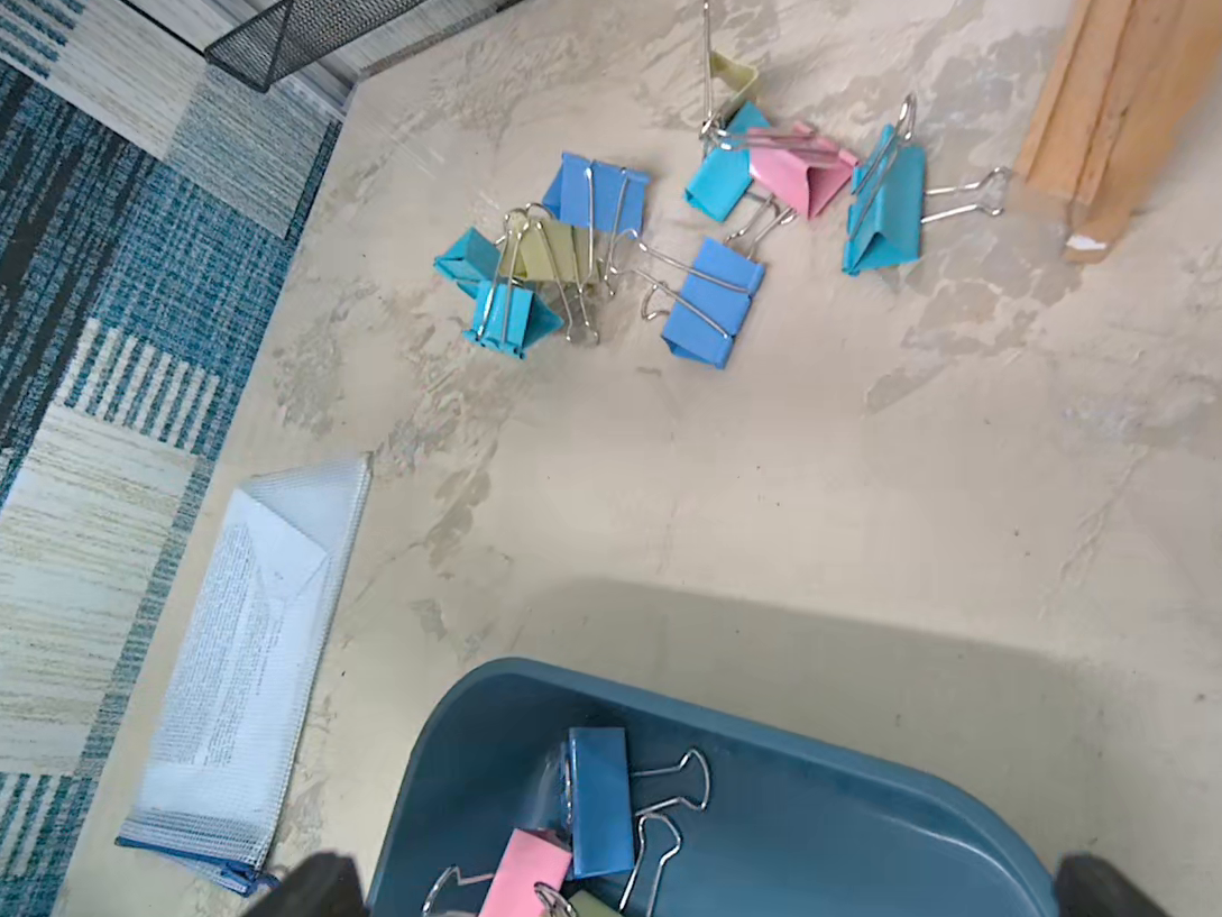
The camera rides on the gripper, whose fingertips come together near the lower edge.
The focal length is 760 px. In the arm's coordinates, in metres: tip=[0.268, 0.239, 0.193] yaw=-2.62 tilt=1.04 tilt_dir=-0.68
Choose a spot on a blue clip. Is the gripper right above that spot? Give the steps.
Blue clip: pixel (599, 810)
Going straight down, the gripper lands at: (1014, 898)
Offset right in the picture ≈ -0.149 m
Offset up in the picture ≈ 0.027 m
Picture right, in the arm's axes = (cos(yaw), sin(yaw)) = (cos(-2.62), sin(-2.62)) = (-0.867, -0.498)
Picture up, in the arm's axes = (-sin(yaw), cos(yaw)) = (0.498, -0.867)
Move = offset right · picture right + offset up · picture up = -0.149 · (-0.867, -0.498) + 0.027 · (0.498, -0.867) = (0.143, 0.051) m
Target = tip + move = (0.268, 0.239) + (0.143, 0.051) = (0.411, 0.290) m
Length of the move = √(0.143² + 0.051²) = 0.152 m
Lined up (within 0.02 m)? 0.152 ≥ 0.02, so no
